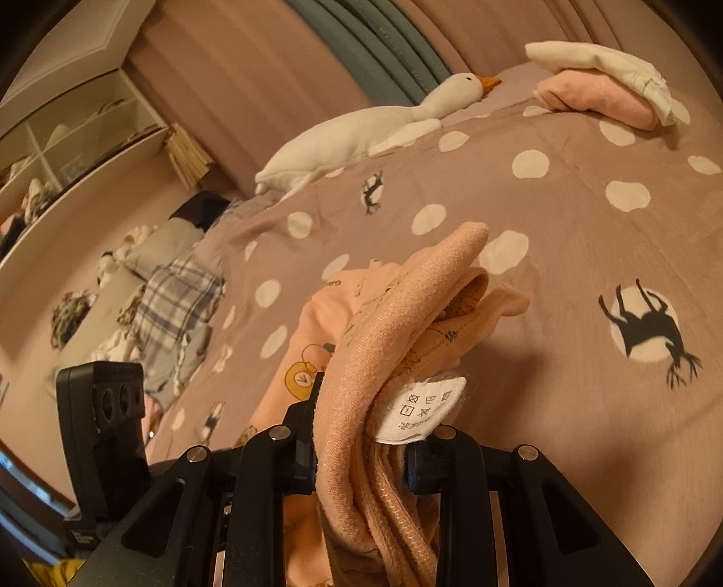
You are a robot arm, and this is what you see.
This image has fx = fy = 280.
**Is the camera closer to the spot at 498,487 than to the spot at 516,286?**
Yes.

**I need the actual distance from the spot at 228,486 to the spot at 498,487, not the on-screen one. Use cm.**
8.1cm.

**depth from camera for the spot at 448,345
Use cm.**
8.6cm.

**Depth to the spot at 228,486, please. Use cm.**
6.4cm.

